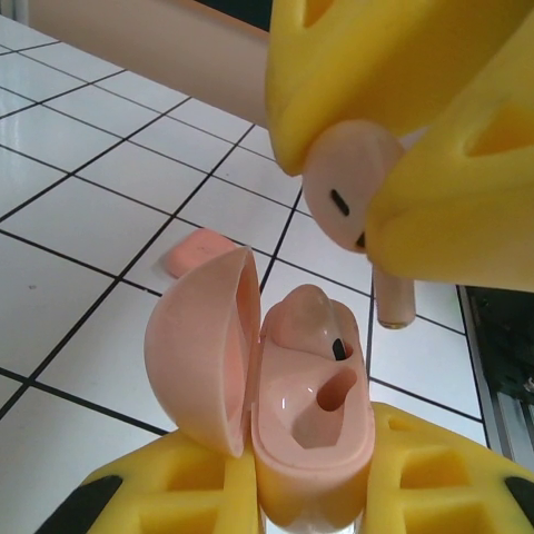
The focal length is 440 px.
> Which edge of the image, left or right, should be trimmed inward to remove the earbud seen at column 306, row 325 while keeping the lid seen at column 205, row 323?
right
> If a caption for this image read 'the earbud seen at column 306, row 325 is on the left, the lid seen at column 205, row 323 is on the right', would the caption contain an error?
yes
